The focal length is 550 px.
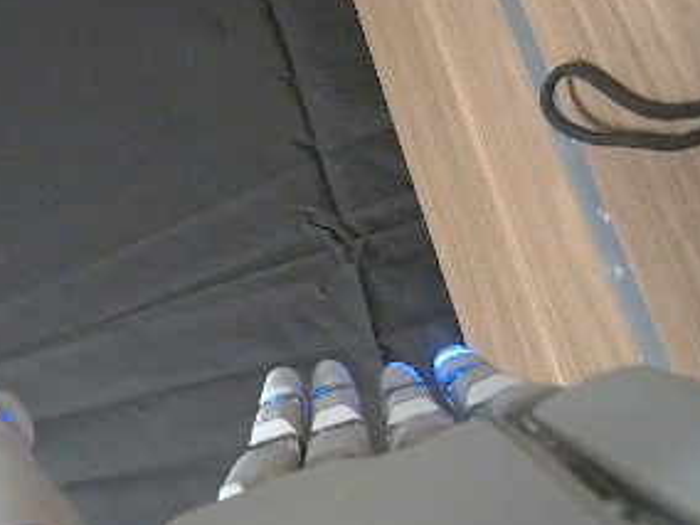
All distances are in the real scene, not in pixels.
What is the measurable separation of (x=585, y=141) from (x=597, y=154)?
15 mm

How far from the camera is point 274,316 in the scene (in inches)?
25.39

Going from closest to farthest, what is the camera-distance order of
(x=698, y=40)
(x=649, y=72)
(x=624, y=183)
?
(x=698, y=40) → (x=649, y=72) → (x=624, y=183)

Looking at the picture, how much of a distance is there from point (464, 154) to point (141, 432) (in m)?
0.465

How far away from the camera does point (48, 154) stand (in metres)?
0.732

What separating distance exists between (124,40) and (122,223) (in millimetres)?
256

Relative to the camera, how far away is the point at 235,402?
2.068 ft

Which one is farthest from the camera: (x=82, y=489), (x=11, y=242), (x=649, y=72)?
(x=11, y=242)

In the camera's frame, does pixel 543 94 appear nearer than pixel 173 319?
Yes

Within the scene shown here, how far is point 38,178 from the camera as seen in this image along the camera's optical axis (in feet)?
2.379

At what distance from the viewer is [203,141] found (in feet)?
2.326

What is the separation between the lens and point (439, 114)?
1.473 feet

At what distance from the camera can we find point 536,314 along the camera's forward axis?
0.369 metres

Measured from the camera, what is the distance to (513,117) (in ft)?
1.105

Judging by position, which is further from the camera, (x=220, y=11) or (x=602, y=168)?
(x=220, y=11)

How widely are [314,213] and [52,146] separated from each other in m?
0.406

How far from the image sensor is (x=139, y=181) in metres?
0.706

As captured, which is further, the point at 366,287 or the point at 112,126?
the point at 112,126

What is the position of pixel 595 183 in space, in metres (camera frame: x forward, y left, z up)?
(0.279, -0.096, 0.029)

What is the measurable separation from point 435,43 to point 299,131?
0.294 metres

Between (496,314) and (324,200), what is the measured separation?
0.288m

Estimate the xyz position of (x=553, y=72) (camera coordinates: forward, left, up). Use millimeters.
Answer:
(274, -78, 71)

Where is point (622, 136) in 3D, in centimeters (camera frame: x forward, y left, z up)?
(24.5, -9.2, 4.0)
